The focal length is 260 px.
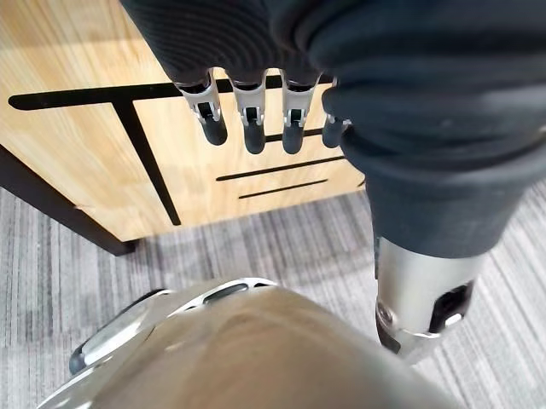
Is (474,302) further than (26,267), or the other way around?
(474,302)

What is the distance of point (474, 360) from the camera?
0.644m

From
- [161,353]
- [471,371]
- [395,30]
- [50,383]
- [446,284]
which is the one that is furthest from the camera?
[471,371]

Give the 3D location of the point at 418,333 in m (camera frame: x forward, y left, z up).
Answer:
(0.089, -0.047, -0.042)

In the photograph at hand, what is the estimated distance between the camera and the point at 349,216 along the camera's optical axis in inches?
29.12

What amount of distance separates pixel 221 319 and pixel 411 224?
11.6cm

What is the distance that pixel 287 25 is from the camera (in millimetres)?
56

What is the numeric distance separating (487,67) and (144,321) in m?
0.239

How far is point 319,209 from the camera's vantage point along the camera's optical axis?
729 mm

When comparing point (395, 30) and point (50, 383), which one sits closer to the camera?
point (395, 30)

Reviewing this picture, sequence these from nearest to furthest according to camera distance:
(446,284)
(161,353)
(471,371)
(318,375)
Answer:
(446,284) < (318,375) < (161,353) < (471,371)

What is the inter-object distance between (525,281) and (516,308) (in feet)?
0.316

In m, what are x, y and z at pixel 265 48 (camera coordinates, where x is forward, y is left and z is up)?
(0.077, 0.004, 0.048)

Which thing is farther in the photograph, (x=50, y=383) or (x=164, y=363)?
(x=50, y=383)

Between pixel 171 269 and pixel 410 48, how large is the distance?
0.635 meters

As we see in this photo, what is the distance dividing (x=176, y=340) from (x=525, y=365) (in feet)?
3.066

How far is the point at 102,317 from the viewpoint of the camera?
1.732 feet

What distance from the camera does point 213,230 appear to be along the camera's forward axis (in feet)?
2.127

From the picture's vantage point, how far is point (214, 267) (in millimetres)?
615

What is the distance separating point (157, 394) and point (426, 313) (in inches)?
4.11

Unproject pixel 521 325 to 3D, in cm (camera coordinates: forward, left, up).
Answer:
(70.8, -66.3, -31.1)

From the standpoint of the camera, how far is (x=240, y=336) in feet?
0.404

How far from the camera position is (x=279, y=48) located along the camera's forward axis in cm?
7.6
